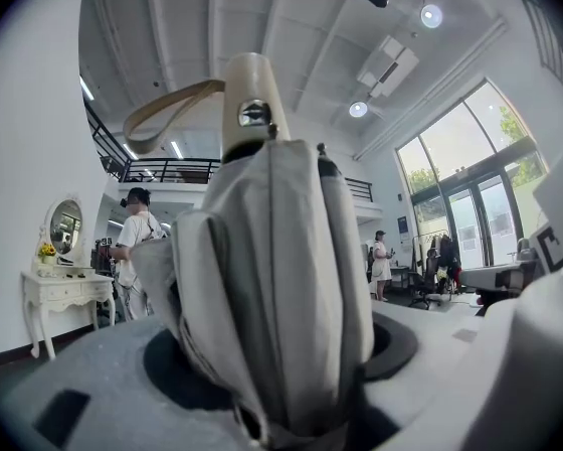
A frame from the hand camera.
The point at <169, 216> nearer to the lens than the point at <416, 251>?
Answer: no
Which one is more distant from the lens: the point at <300, 228> or the point at <175, 155>?
Answer: the point at <175, 155>
What's the camera depth reading for the point at <167, 139>?
Answer: 392 centimeters
